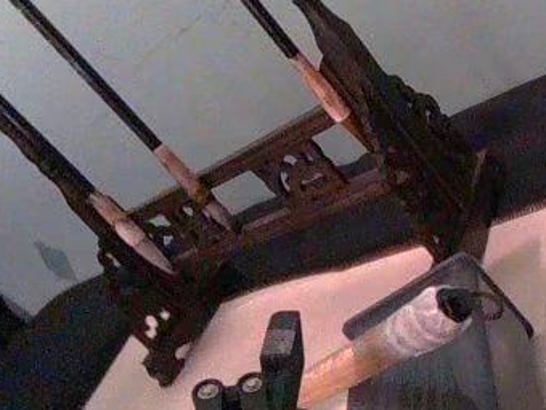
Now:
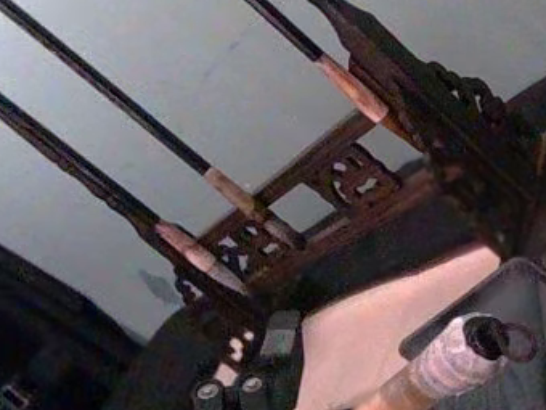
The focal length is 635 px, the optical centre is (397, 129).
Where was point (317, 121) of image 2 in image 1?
[255, 115]
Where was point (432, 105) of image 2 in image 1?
[390, 113]
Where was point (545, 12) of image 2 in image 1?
[489, 44]
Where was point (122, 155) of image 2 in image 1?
[41, 122]
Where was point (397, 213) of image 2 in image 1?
[337, 209]
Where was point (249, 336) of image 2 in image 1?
[165, 315]
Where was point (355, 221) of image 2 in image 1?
[295, 212]
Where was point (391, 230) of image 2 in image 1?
[318, 228]
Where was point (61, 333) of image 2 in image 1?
out of view
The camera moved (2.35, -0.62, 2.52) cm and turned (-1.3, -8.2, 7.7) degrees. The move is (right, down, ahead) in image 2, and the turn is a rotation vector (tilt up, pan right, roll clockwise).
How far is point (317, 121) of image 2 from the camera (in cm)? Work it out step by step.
Same point in image 1: (255, 115)
Lens distortion: small
Without the rotation = (255, 115) rotated by (1.3, 8.2, -7.7) degrees = (346, 114)
Disparity in x = 346 − 317 = 29 px
Pixels from centre = 346 − 397 = -51 px
Depth = (focal length × move right − pixels from centre × move ahead) / disparity = (635 × 2.35 − (-51) × 2.52) / 29 = (1492.25 − (-128.52)) / 29 = 1620.77 / 29 = 55.9 cm
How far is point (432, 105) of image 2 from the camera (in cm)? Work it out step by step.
Same point in image 1: (390, 113)
Lens distortion: small
Without the rotation = (390, 113) rotated by (1.3, 8.2, -7.7) degrees = (478, 93)
Disparity in x = 478 − 432 = 46 px
Pixels from centre = 478 − 397 = 81 px
Depth = (focal length × move right − pixels from centre × move ahead) / disparity = (635 × 2.35 − 81 × 2.52) / 46 = (1492.25 − 204.12) / 46 = 1288.13 / 46 = 28.0 cm
